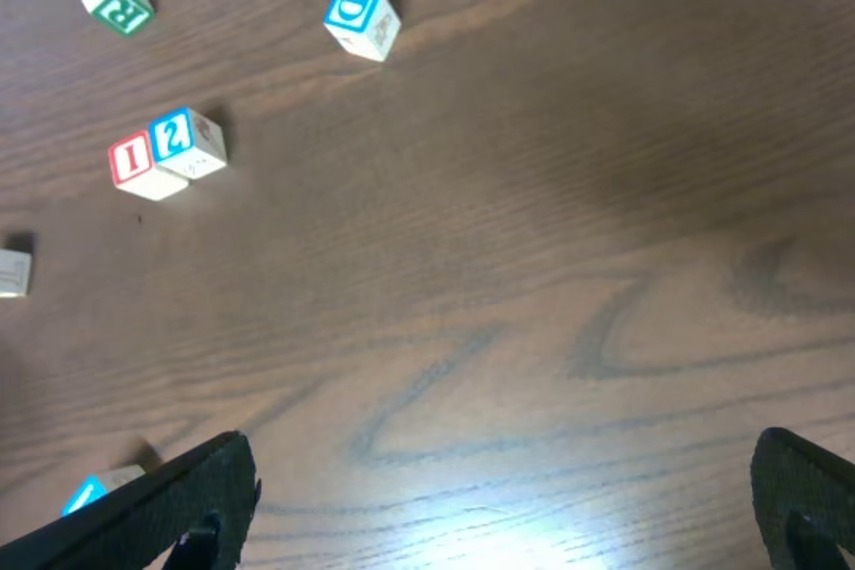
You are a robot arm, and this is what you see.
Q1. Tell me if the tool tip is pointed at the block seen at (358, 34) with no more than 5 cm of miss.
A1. No.

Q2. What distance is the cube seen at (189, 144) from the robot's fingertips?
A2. Roughly 30.9 cm.

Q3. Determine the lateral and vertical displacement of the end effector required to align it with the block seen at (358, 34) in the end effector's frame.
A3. Left: 8.2 cm; up: 8.0 cm.

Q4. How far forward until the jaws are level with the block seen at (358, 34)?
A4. Roughly 26.1 cm.

